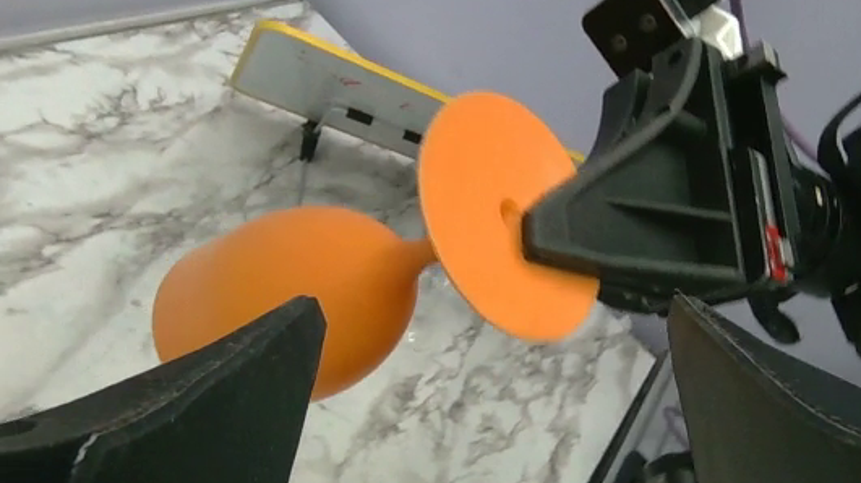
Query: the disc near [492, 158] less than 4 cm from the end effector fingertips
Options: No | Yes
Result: No
